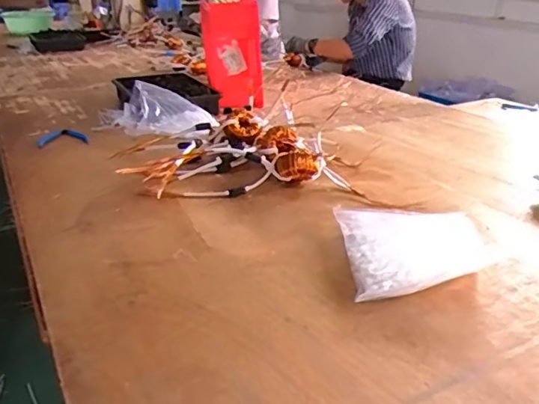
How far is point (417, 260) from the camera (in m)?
0.73
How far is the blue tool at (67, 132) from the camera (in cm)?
128.5
